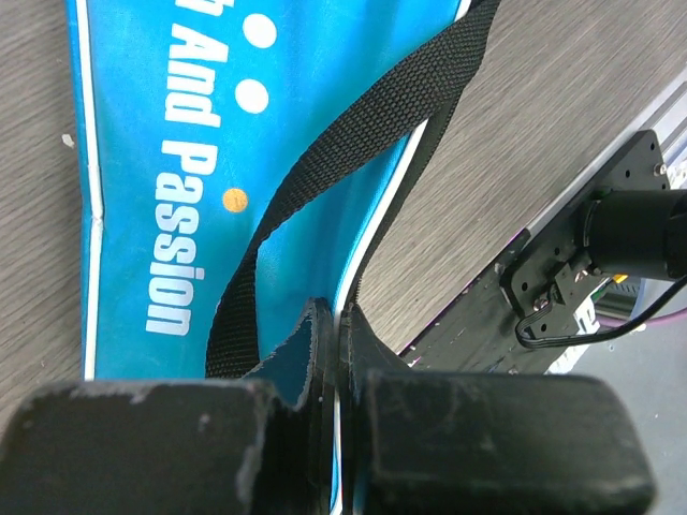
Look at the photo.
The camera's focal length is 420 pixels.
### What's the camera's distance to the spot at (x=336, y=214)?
It's roughly 14.4 centimetres from the lens.

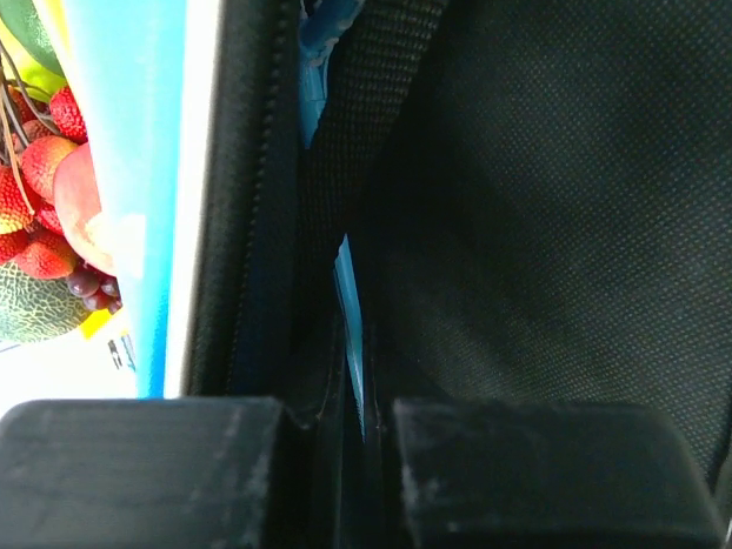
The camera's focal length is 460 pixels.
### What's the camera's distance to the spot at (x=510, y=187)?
It's roughly 11.8 centimetres from the lens.

